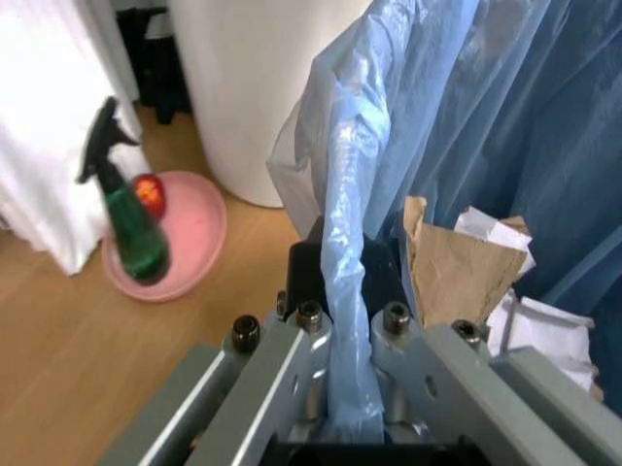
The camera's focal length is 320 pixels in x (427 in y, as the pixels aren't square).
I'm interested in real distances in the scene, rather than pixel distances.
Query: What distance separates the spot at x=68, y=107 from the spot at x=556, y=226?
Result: 53.8 centimetres
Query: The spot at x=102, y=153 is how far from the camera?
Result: 40.5 centimetres
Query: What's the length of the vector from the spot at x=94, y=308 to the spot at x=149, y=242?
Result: 13.6 centimetres
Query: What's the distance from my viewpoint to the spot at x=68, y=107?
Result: 41.4 centimetres
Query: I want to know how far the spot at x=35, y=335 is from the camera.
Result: 48.9 centimetres
